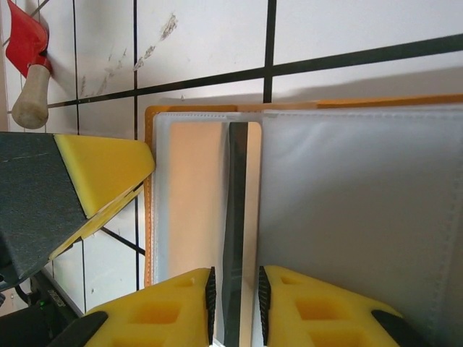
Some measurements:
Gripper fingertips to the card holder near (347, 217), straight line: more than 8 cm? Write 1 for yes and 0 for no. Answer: 0
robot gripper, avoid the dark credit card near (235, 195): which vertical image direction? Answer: Down
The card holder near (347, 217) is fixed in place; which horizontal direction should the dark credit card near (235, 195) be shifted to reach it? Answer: Right
